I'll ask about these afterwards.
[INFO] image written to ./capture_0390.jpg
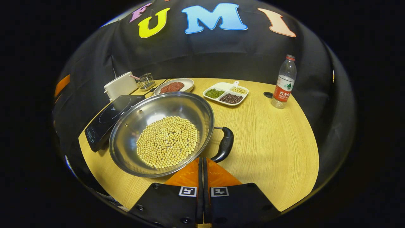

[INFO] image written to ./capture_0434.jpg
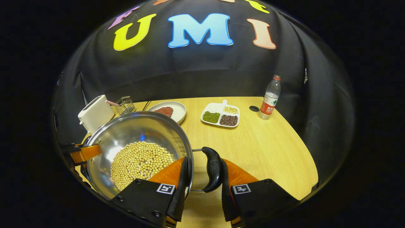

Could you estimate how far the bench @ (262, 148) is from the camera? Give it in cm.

About 28.8 centimeters.

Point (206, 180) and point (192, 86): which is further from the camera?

Point (192, 86).

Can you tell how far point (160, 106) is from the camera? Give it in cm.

About 48.9 centimeters.

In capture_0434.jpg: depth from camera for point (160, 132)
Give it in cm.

About 22.1 centimeters.

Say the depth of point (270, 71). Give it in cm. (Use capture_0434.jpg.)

About 50.0 centimeters.

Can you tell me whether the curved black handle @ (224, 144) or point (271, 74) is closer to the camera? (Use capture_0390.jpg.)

The curved black handle @ (224, 144).

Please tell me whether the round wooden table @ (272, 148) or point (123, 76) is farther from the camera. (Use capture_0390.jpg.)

Point (123, 76).

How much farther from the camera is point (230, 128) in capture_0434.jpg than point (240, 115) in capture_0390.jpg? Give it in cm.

7.4 centimeters.

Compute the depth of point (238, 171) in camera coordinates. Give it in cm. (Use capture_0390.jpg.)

About 17.5 centimeters.

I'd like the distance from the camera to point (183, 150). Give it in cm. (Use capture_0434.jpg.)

About 16.6 centimeters.

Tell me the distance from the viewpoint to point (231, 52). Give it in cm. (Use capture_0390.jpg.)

About 43.2 centimeters.

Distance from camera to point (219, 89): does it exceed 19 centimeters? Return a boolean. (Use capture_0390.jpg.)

True

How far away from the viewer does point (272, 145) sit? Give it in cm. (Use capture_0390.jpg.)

About 20.6 centimeters.

